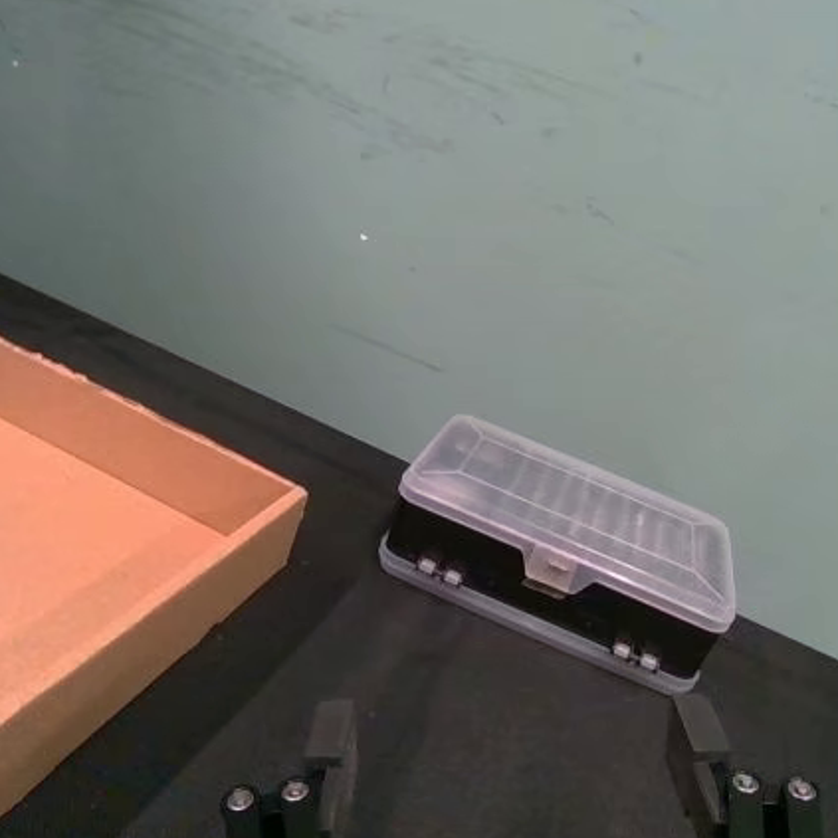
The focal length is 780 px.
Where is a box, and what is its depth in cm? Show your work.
Pixel: (520, 531)
Edge pixels: (400, 483), (729, 621)
Apparent size = √((729 - 400)² + (621 - 483)²) = 357 px
Physical size ≈ 14.9 cm
Distance = focal length × physical size / apparent size = 780 × 14.9 / 357 = 32.6 cm
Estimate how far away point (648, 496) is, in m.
0.396
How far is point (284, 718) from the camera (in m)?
0.269
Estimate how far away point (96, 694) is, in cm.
22.7
